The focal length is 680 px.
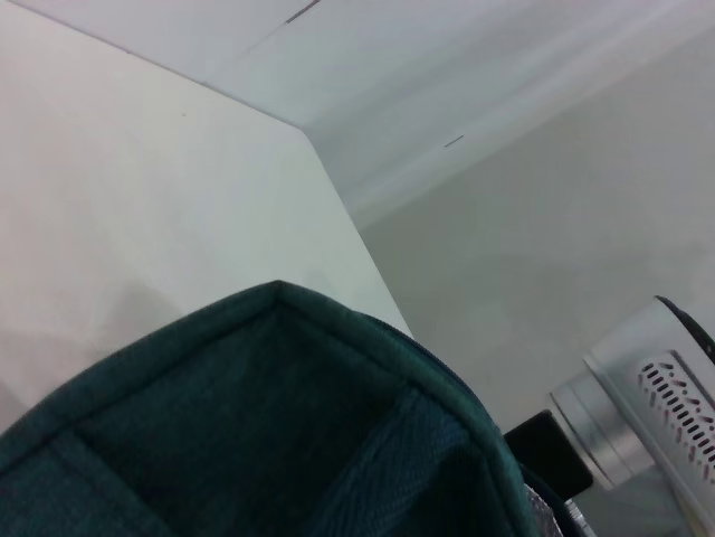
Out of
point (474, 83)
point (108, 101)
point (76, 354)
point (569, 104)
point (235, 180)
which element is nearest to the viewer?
point (76, 354)

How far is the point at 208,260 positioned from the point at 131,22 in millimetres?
188

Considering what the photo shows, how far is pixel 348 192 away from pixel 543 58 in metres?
0.414

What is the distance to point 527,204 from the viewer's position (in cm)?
158.4

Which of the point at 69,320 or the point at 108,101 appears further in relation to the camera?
the point at 108,101

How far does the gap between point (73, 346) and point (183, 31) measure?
0.317 meters

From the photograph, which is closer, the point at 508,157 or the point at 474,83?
the point at 474,83

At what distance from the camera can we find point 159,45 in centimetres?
56.2

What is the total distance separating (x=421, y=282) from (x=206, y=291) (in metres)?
1.216

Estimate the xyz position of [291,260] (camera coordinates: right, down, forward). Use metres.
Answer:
(-0.057, -0.011, 0.650)

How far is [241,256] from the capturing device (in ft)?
1.850

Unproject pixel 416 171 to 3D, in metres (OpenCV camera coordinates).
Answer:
(0.134, -0.203, 1.384)

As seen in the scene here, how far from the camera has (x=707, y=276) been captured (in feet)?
5.034

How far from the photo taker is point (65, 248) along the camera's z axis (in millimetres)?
378

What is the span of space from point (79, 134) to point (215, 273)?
134 mm

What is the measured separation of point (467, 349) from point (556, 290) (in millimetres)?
257

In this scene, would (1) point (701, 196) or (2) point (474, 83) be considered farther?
(1) point (701, 196)

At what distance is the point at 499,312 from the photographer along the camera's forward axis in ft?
5.394

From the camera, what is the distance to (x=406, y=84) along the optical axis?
900mm

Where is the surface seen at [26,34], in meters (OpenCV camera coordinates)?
(-0.209, -0.154, 0.444)

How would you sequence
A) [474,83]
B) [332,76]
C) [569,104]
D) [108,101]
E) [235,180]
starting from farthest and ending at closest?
[569,104] → [474,83] → [332,76] → [235,180] → [108,101]

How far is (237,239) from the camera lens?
22.54 inches

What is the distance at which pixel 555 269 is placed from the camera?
5.246 ft
